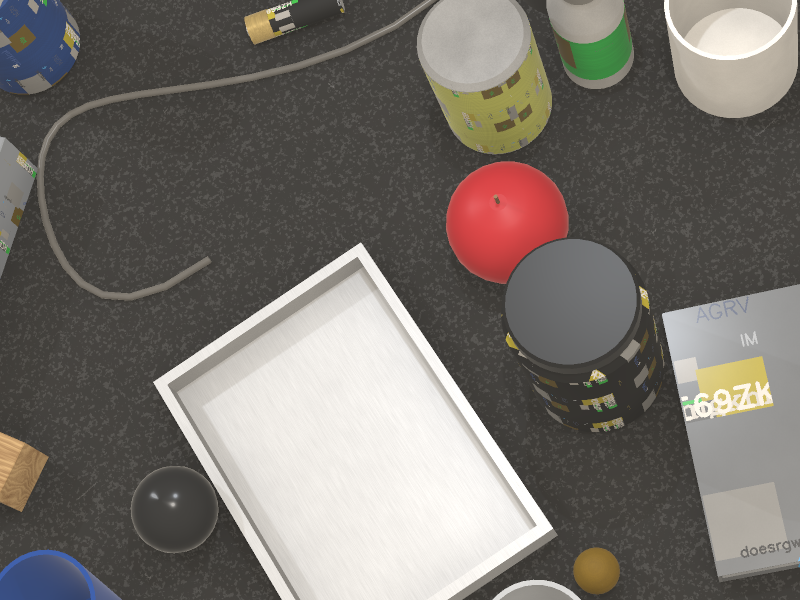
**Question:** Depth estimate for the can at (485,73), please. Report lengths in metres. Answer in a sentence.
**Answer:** Seen from the camera, the can at (485,73) lies at a depth of 1.140 m.

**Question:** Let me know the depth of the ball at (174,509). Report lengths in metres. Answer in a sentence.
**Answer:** The depth of the ball at (174,509) is 1.151 m.

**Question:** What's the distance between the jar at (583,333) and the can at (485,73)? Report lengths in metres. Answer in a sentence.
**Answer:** A string stretched from the jar at (583,333) to the can at (485,73) would measure 0.198 m.

